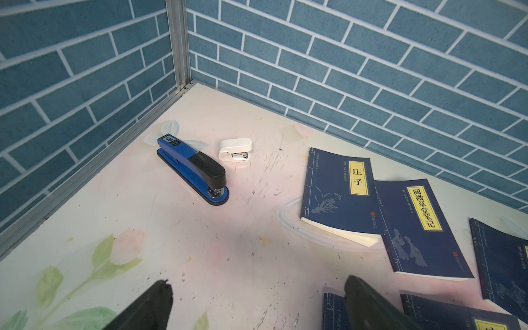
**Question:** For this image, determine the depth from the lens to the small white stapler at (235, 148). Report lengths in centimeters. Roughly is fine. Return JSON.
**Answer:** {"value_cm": 35}

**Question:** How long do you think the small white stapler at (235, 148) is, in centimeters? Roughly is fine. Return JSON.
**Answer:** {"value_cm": 6}

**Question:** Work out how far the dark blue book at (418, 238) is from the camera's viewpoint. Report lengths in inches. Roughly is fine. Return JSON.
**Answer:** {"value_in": 13}

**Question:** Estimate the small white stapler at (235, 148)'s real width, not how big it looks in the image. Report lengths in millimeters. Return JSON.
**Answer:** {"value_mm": 42}

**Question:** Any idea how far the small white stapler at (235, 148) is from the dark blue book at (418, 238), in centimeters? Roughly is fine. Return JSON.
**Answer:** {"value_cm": 37}

